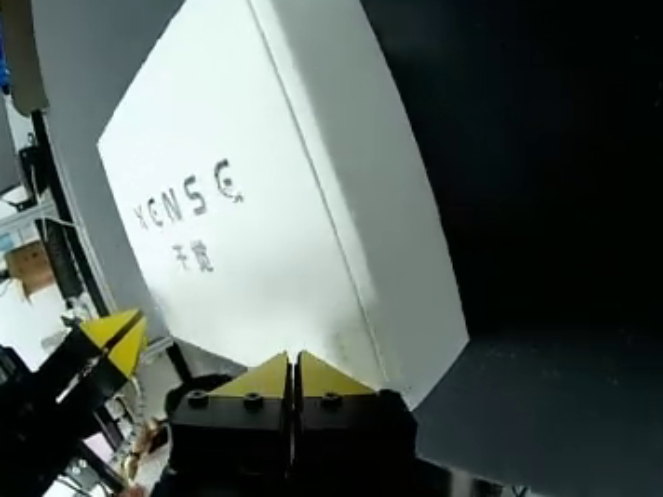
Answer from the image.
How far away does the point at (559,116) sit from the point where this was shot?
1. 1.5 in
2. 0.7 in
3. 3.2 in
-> 3
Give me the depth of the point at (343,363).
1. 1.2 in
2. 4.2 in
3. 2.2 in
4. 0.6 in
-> 2
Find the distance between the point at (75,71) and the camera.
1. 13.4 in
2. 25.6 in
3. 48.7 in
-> 1
